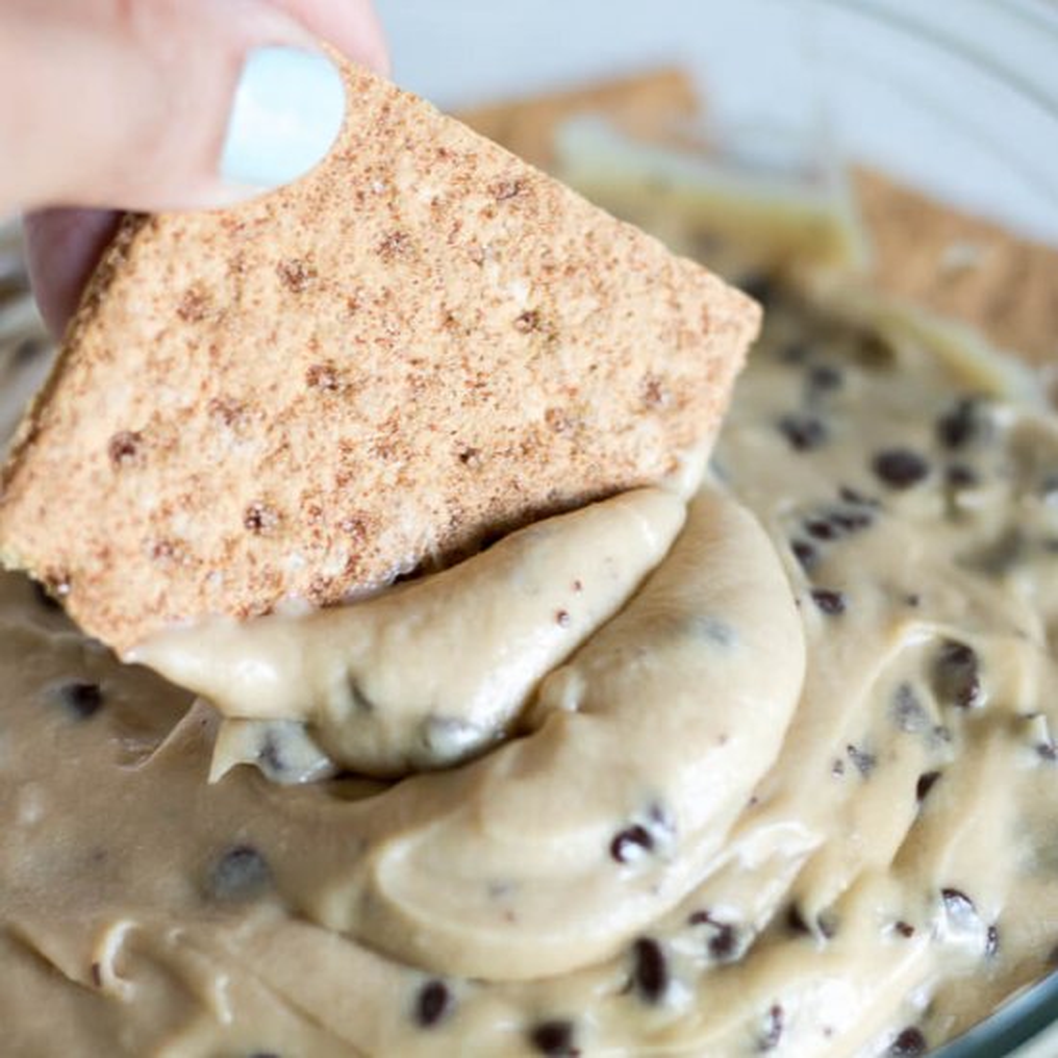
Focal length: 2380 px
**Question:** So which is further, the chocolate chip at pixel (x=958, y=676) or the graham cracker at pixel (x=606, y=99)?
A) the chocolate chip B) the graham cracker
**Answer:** B)

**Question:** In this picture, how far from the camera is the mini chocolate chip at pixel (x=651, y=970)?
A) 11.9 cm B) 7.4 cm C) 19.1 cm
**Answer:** C)

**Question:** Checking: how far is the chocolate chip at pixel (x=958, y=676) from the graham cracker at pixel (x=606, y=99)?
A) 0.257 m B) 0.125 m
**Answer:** B)

